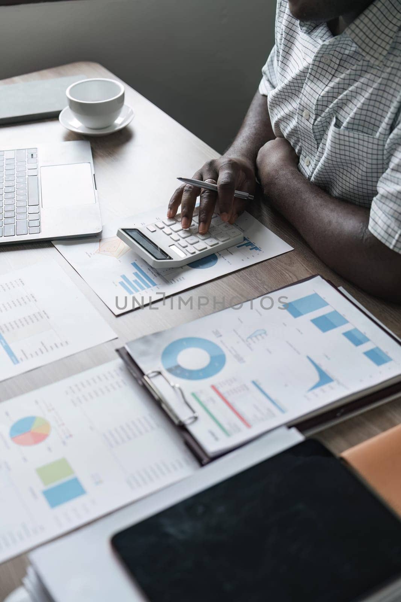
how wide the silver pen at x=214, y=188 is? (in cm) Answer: 1.1 cm.
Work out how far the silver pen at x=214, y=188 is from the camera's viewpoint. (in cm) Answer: 132.0 cm.
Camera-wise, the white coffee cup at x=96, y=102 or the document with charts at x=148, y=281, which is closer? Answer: The document with charts.
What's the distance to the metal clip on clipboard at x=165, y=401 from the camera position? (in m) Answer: 1.030 m.
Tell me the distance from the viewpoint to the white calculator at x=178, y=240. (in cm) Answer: 127.3 cm.
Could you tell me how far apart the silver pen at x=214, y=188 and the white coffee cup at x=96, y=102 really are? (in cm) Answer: 33.8 cm.
